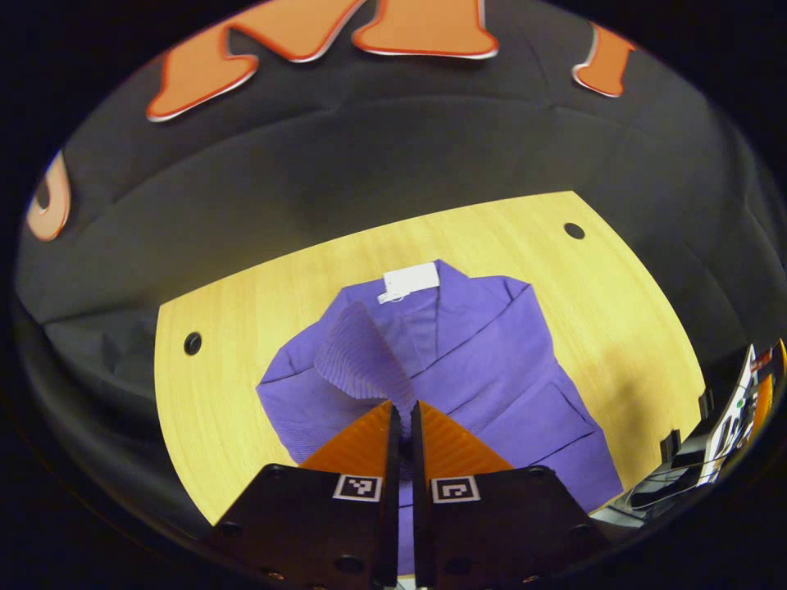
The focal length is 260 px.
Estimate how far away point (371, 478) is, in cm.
6.8
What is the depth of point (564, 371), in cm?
33.1
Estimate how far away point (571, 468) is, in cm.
24.4
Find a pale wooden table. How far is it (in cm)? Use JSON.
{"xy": [620, 295], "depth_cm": 39.6}
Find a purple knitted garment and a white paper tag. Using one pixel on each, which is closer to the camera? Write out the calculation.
Purple knitted garment: at (456, 369), depth ≈ 35.2 cm
White paper tag: at (409, 281), depth ≈ 43.3 cm
Depths: 35.2 < 43.3
Answer: purple knitted garment
